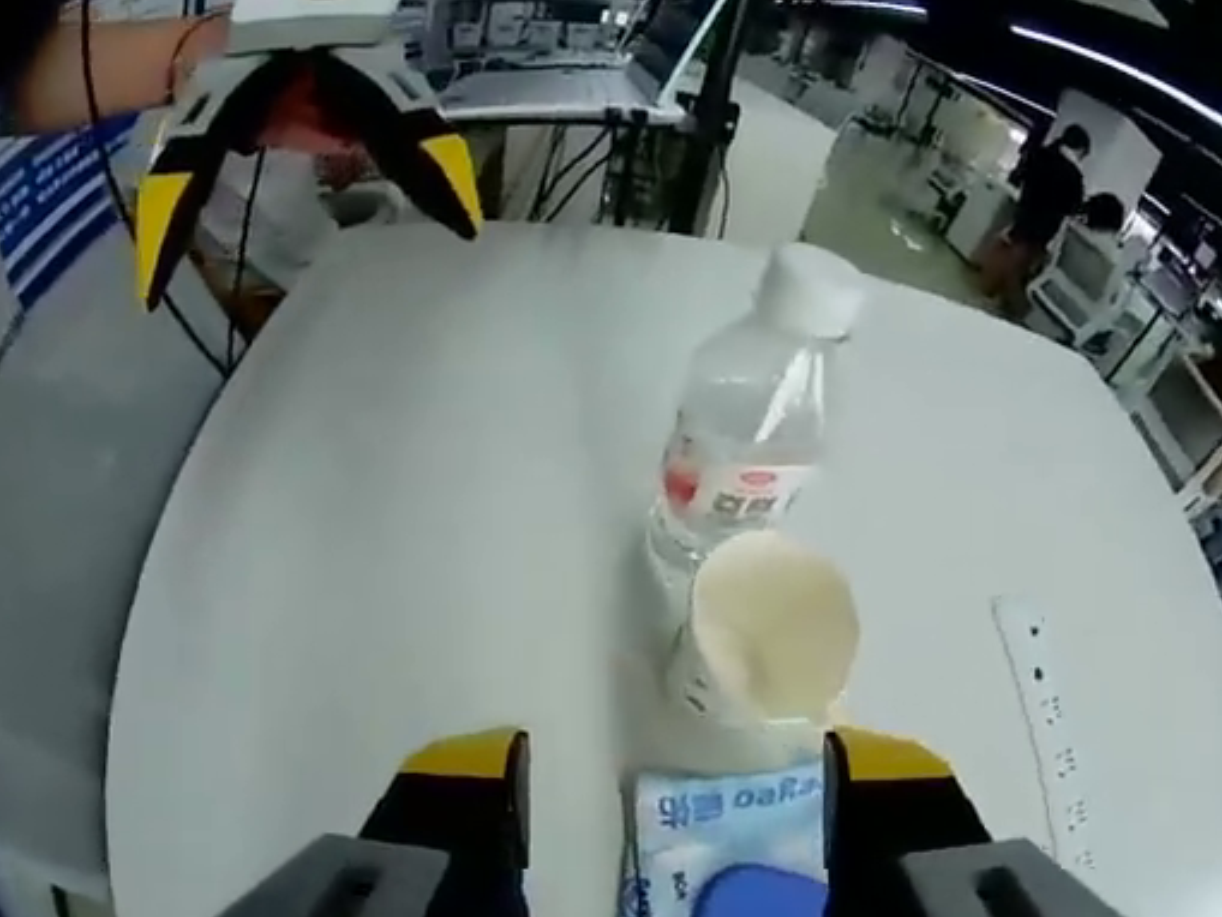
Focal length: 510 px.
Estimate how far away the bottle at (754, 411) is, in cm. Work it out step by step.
True size ≈ 5.1 cm
Endpoints: (685, 391), (823, 431)
Size in the image = √((823 - 685)² + (431 - 391)²) = 144 px
Depth = focal length · true size / size in the image = 510 · 5.1 / 144 = 18.1 cm
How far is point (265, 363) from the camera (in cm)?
29.8
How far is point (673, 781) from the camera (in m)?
0.191
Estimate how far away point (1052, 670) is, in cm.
27.6
